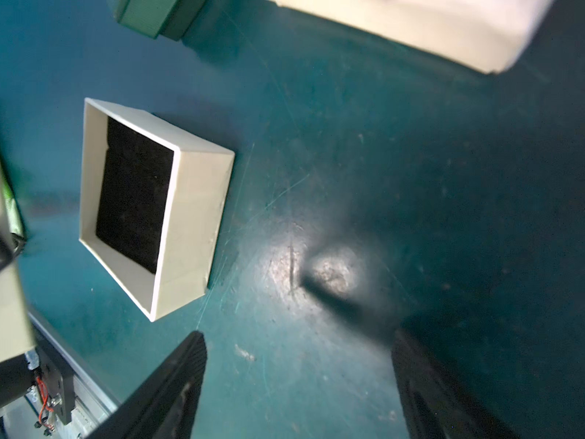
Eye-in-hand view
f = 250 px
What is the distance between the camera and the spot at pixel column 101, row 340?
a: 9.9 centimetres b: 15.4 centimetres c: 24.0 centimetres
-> c
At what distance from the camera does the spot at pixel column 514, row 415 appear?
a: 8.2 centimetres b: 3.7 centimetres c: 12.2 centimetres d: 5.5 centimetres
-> a
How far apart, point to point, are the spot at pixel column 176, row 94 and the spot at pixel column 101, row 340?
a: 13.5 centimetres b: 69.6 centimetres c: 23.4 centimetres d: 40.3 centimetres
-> c
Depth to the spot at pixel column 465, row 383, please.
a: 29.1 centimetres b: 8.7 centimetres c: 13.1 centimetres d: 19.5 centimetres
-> b
